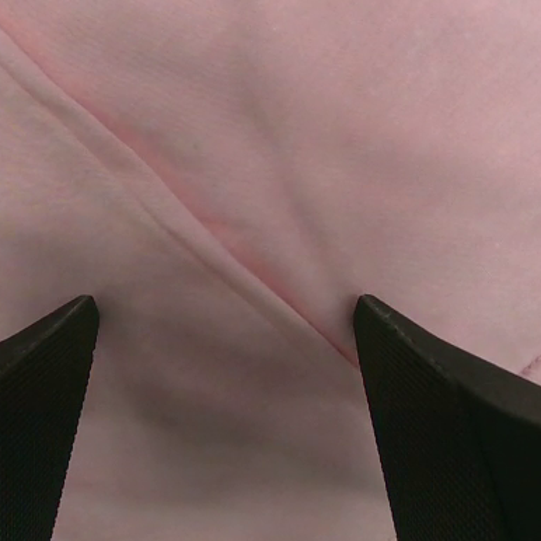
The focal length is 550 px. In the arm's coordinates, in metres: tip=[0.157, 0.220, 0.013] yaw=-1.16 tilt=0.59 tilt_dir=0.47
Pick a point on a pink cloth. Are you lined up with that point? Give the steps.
Pink cloth: at (233, 117)
Spot straight below the gripper: (224, 305)
Offset right in the picture ≈ 0.003 m
Offset up in the picture ≈ 0.051 m
Picture right, in the arm's axes = (cos(yaw), sin(yaw)) = (cos(-1.16), sin(-1.16)) = (0.399, -0.917)
Picture up, in the arm's axes = (-sin(yaw), cos(yaw)) = (0.917, 0.399)
Move = offset right × picture right + offset up × picture up = 0.003 × (0.399, -0.917) + 0.051 × (0.917, 0.399) = (0.048, 0.018) m
Goal = tip + move = (0.157, 0.220) + (0.048, 0.018) = (0.205, 0.238) m
Distance to move = √(0.048² + 0.018²) = 0.051 m
Lined up (within 0.02 m)? 0.051 ≥ 0.02, so no
